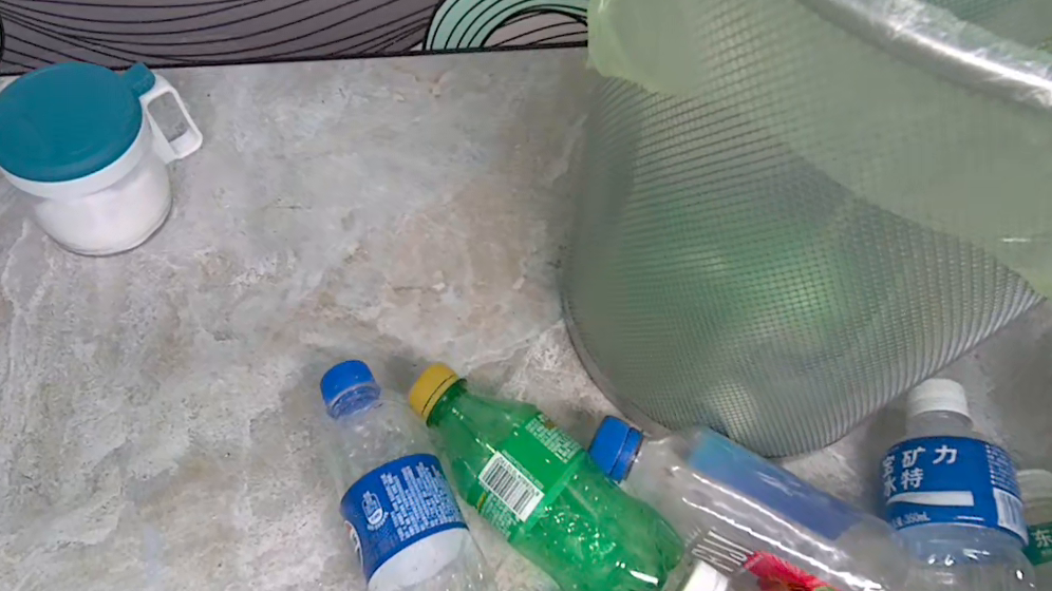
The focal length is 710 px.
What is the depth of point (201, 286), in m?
0.459
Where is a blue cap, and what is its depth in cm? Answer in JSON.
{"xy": [66, 114], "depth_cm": 41.3}
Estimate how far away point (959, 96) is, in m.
0.184
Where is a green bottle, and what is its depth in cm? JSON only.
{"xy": [573, 523], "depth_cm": 34.8}
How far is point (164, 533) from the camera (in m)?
0.384
